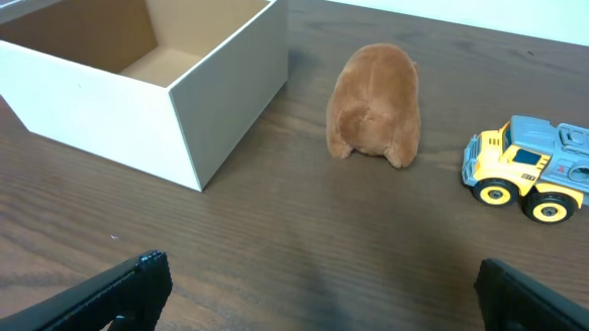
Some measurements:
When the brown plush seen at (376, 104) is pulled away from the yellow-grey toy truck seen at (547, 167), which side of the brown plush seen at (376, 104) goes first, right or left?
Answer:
left
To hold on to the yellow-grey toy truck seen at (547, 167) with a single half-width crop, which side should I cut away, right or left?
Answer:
left
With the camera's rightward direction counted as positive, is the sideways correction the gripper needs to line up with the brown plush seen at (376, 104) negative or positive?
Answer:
positive
